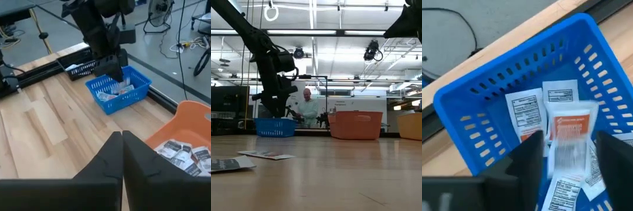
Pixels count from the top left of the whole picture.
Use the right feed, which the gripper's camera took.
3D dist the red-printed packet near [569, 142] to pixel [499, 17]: 103.7 cm
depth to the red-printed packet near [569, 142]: 15.1 cm
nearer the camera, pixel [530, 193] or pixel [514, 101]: pixel [530, 193]
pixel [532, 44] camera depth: 11.8 cm
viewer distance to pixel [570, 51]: 14.9 cm
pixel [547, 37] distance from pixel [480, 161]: 9.0 cm
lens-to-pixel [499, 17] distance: 104.3 cm
